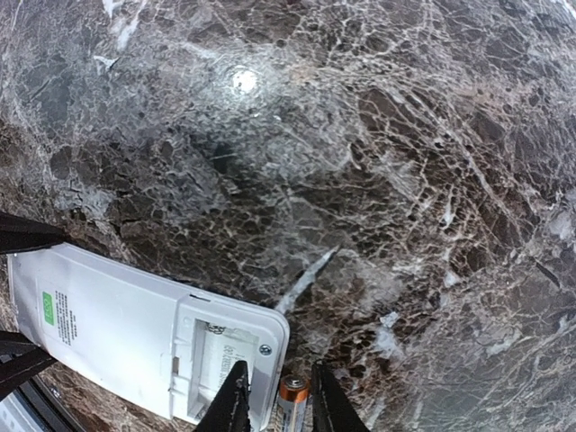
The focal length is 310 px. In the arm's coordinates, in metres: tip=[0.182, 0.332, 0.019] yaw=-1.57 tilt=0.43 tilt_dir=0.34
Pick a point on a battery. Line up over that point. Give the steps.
Battery: at (294, 387)
Going straight down, the gripper lands at: (280, 373)
Error right in the image ≈ 0.004 m
Error up in the image ≈ -0.010 m
Image right, in the arm's axes = (cos(yaw), sin(yaw)) = (cos(-1.57), sin(-1.57)) = (0.001, -1.000)
Image up, in the arm's axes = (-sin(yaw), cos(yaw)) = (1.000, 0.001)
Move = error right · image right + error up · image up = 0.004 · (0.001, -1.000) + (-0.010) · (1.000, 0.001) = (-0.010, -0.004) m
Target = tip + move = (0.182, 0.332) + (-0.010, -0.004) = (0.172, 0.328) m
Distance to move = √((-0.010)² + (-0.004)²) = 0.011 m
Lined up to begin with (within 0.02 m)? 0.011 < 0.02, so yes
